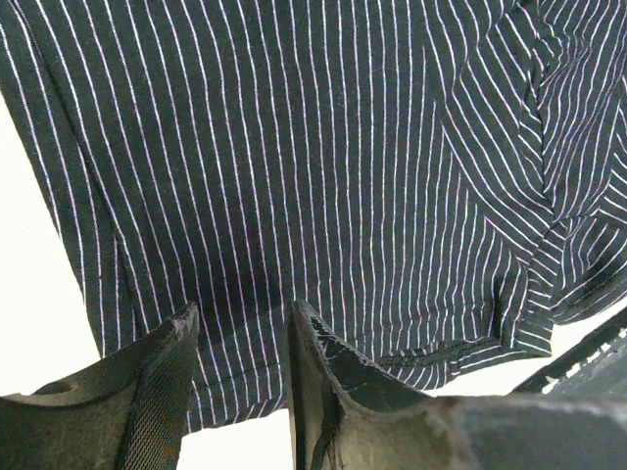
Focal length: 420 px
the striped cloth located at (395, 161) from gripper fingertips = 0.076 m
